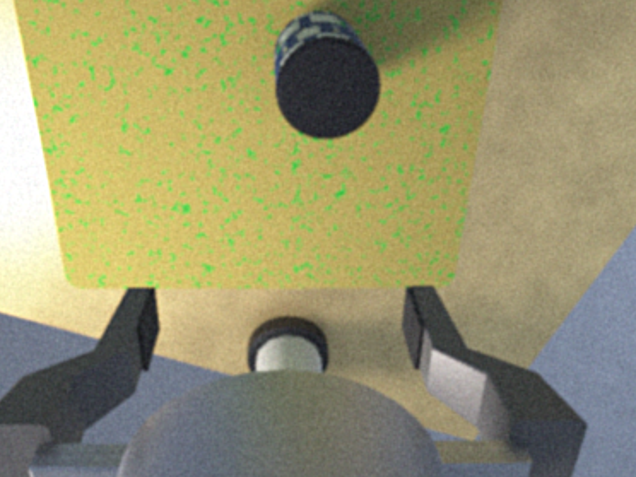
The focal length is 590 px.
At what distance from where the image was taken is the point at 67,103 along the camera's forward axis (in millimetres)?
503

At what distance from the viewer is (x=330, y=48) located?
0.390 m

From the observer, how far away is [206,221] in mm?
574

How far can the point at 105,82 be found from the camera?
49.7 centimetres

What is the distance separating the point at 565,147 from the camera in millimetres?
564

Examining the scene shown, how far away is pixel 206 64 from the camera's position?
0.496 m

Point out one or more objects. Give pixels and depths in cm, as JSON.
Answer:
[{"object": "can", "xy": [323, 76], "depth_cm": 39.9}]

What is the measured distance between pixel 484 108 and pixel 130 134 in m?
0.322

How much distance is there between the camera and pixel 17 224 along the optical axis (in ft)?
1.843

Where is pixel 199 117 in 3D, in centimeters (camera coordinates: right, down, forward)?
(-10.7, -10.9, 51.9)

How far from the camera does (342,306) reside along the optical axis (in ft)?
2.101

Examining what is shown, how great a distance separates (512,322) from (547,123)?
0.230 metres

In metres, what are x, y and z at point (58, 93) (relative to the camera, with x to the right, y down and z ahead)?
(-0.227, -0.127, 0.498)
